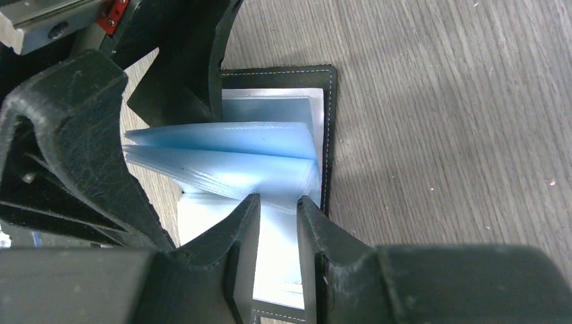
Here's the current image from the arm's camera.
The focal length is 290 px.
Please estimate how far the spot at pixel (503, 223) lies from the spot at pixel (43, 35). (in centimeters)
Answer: The estimated distance from the spot at pixel (43, 35) to the spot at pixel (503, 223) is 19.7 cm.
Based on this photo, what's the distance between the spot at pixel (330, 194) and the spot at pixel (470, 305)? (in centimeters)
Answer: The distance from the spot at pixel (330, 194) to the spot at pixel (470, 305) is 14.5 cm.
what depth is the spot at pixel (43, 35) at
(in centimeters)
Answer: By my estimate, the spot at pixel (43, 35) is 6.9 cm from the camera.
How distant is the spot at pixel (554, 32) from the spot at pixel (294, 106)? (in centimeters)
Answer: In the real scene, the spot at pixel (294, 106) and the spot at pixel (554, 32) are separated by 12.9 cm, point to point.
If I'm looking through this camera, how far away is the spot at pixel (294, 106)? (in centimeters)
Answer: Looking through the camera, the spot at pixel (294, 106) is about 17.1 cm away.
